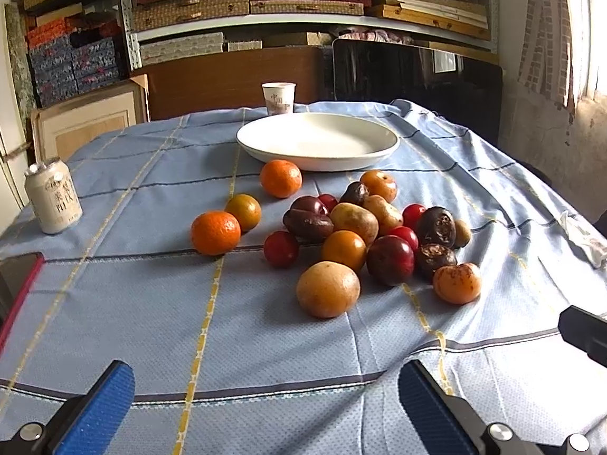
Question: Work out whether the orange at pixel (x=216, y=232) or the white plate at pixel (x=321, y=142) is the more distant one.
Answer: Between the orange at pixel (x=216, y=232) and the white plate at pixel (x=321, y=142), the one lying at greater depth is the white plate.

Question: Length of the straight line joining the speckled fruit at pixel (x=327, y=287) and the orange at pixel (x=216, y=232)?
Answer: The segment joining the speckled fruit at pixel (x=327, y=287) and the orange at pixel (x=216, y=232) has a length of 4.5in.

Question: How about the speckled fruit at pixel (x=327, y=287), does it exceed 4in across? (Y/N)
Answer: N.

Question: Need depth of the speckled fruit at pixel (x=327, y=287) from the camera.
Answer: Relative to the camera, the speckled fruit at pixel (x=327, y=287) sits at a depth of 8.7in.

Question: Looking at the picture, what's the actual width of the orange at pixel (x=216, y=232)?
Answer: The breadth of the orange at pixel (x=216, y=232) is about 1.8in.

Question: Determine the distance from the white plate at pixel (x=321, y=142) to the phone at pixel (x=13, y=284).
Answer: The distance from the white plate at pixel (x=321, y=142) to the phone at pixel (x=13, y=284) is 20.0in.

